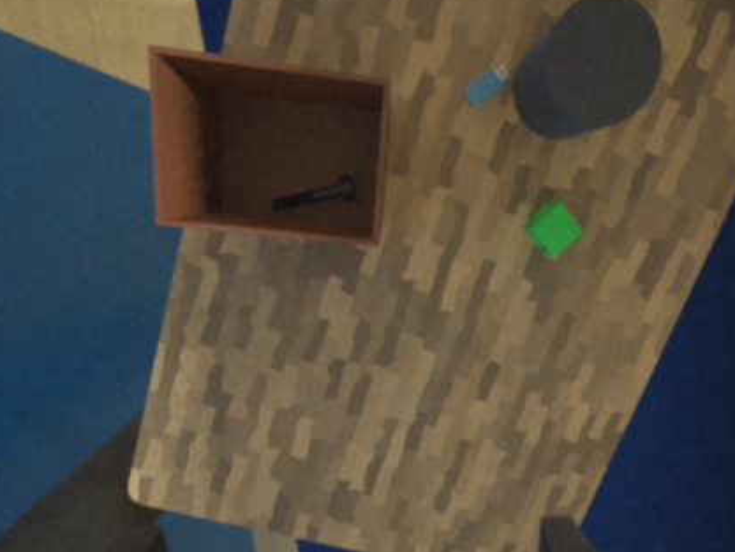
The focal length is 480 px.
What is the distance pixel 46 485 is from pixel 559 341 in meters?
0.637

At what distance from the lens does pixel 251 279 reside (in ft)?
1.050

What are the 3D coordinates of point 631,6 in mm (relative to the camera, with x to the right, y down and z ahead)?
(125, -126, 224)

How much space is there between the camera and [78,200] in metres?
0.781

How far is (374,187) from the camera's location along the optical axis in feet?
0.995

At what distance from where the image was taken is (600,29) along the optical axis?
0.742 ft

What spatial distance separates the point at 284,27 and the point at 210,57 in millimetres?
91

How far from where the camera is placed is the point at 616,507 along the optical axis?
335mm

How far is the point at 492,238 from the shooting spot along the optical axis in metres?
0.307

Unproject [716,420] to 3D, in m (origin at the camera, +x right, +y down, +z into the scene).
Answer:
(0.263, 0.108, 0.320)

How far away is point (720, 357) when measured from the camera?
1.022ft

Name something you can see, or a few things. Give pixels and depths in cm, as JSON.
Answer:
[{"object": "plug", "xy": [485, 85], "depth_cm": 28.5}, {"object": "bolt", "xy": [318, 194], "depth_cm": 29.5}, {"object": "cube", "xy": [552, 228], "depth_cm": 28.1}, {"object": "cylinder", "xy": [589, 67], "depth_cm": 22.9}, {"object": "bin", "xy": [267, 145], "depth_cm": 30.3}]

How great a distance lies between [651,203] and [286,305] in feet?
0.810

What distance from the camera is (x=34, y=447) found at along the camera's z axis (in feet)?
2.028
